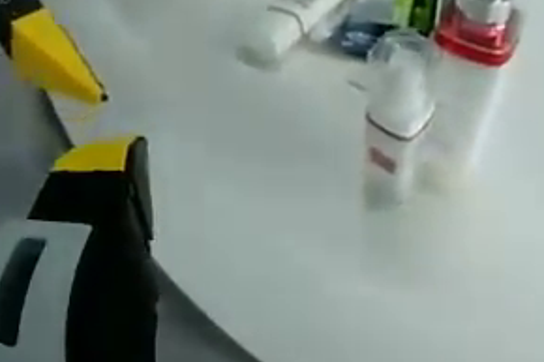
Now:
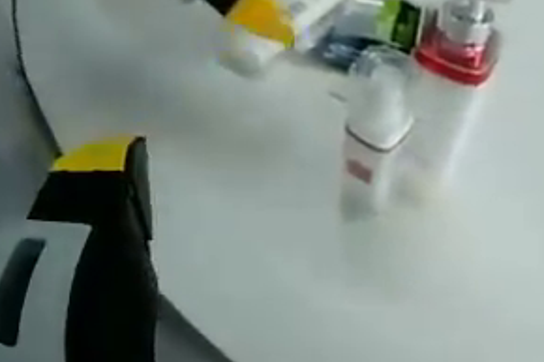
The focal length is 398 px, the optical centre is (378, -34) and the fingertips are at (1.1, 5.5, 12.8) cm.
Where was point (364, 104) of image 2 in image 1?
[384, 91]
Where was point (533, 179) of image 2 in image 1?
out of view
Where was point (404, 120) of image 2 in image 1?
[426, 107]
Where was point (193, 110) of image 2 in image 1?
[210, 106]
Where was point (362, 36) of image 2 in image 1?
[379, 22]
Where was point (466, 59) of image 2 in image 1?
[487, 38]
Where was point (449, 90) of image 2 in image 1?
[471, 72]
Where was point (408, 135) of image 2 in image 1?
[430, 122]
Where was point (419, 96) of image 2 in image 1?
[440, 79]
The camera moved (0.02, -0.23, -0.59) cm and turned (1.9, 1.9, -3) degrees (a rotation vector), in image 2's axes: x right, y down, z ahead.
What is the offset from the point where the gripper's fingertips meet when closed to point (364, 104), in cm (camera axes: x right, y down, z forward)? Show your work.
In image 1: (384, 91)
Lens distortion: small
With the camera's turn undone = (384, 91) rotated by (-1.9, -1.9, 3) degrees = (364, 105)
Parallax in y = 105 − 104 = 1 px, too small to triangulate
Depth ≈ 17.2 cm
Right of the camera ≈ -0.6 cm
Down from the camera ≈ 6.2 cm
Offset = (right, down, depth) − fingertips = (-0.6, 6.2, 17.2) − (1.1, 5.5, 12.8) = (-1.7, 0.7, 4.4) cm
Is that point where the fingertips would close? no
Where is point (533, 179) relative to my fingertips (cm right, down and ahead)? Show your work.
In image 1: out of view, so can't triangulate
Depth ≈ 24.4 cm
Right of the camera ≈ 11.3 cm
Down from the camera ≈ 15.5 cm
Offset = (right, down, depth) − fingertips = (11.3, 15.5, 24.4) − (1.1, 5.5, 12.8) = (10.2, 10.0, 11.6) cm
Is that point where the fingertips would close? no
